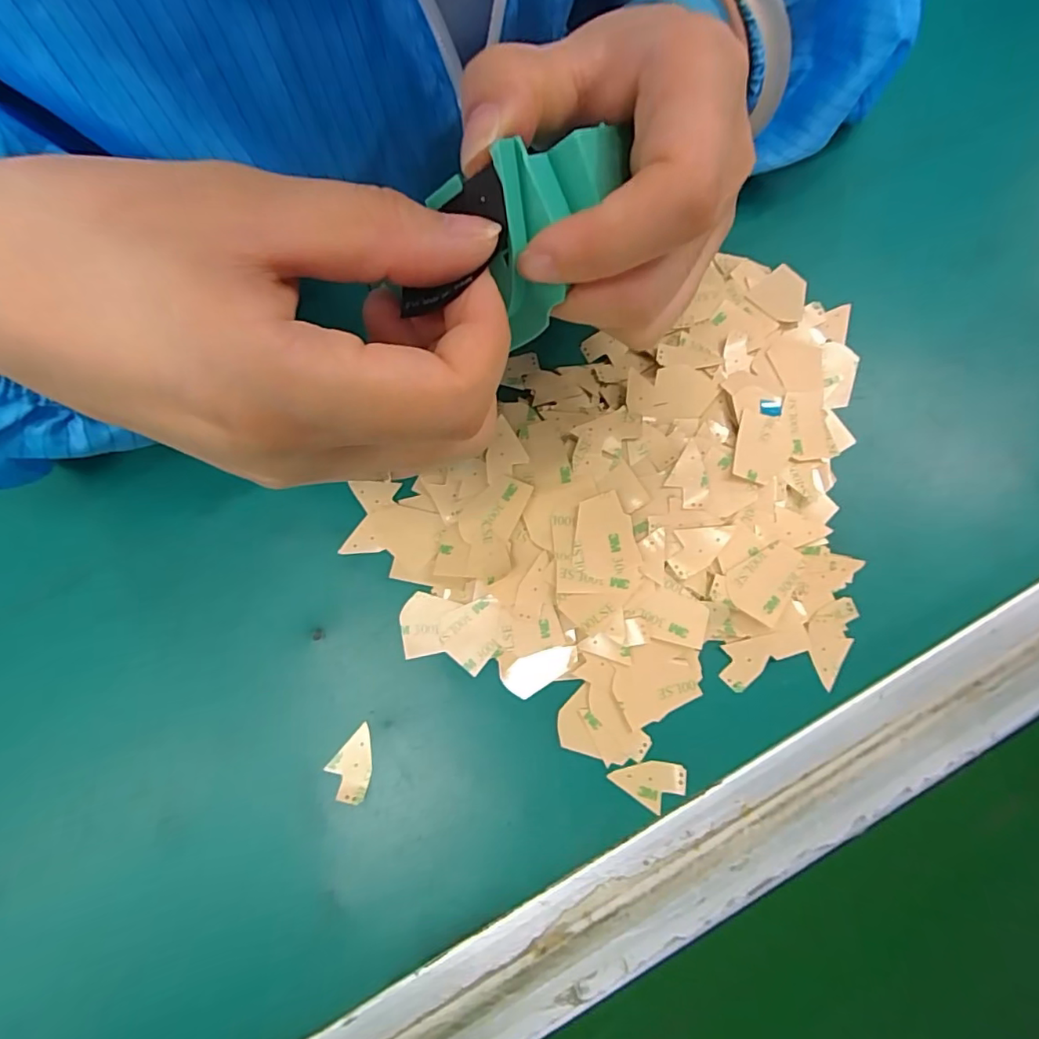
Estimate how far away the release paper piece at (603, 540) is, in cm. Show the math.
Endpoints: (600, 494), (623, 588)
Actual size ≈ 3.5 cm
Size in the image = √((623 − 600)² + (588 − 494)²) = 97 px
Focal length ≈ 540 px
Depth = focal length × actual size / size in the image = 540 × 3.5 / 97 = 19.5 cm
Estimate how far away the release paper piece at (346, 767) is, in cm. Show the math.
Endpoints: (359, 726), (359, 804)
Actual size ≈ 2.9 cm
Size in the image = 804 − 726 = 78 px
Depth = focal length × actual size / size in the image = 540 × 2.9 / 78 = 20.1 cm
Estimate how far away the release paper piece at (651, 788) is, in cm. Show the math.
Endpoints: (606, 777), (687, 777)
Actual size ≈ 2.9 cm
Size in the image = 687 − 606 = 81 px
Depth = focal length × actual size / size in the image = 540 × 2.9 / 81 = 19.3 cm
